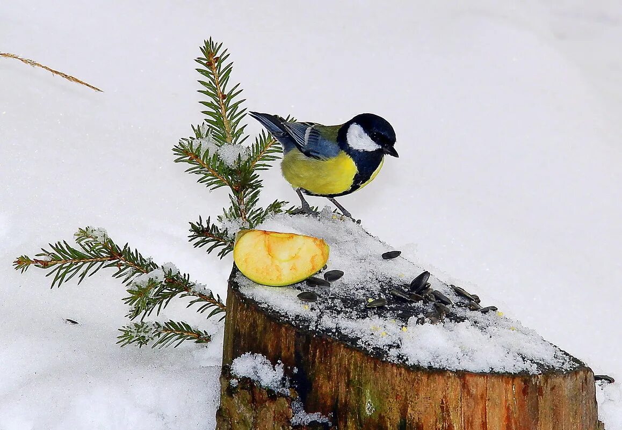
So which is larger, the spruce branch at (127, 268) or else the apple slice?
spruce branch
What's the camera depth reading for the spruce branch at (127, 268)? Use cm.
68.7
